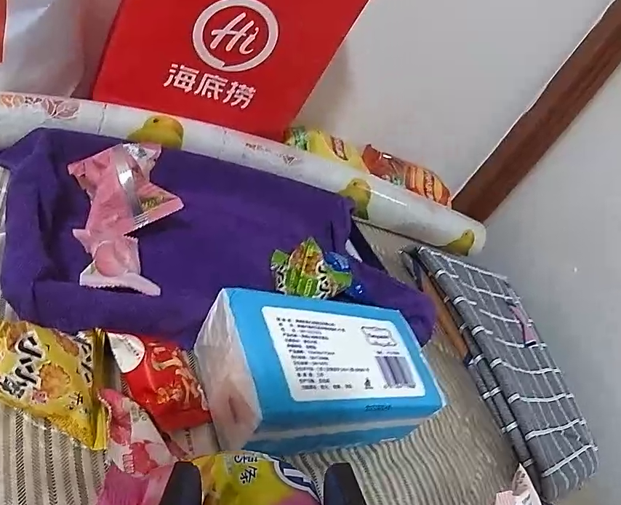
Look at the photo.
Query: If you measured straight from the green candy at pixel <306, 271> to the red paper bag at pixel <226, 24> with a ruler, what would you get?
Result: Approximately 10.5 inches.
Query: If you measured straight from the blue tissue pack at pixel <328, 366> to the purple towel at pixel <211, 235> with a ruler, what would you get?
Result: Approximately 7.4 inches.
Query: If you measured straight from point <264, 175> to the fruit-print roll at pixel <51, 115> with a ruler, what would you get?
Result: Approximately 8.8 inches.
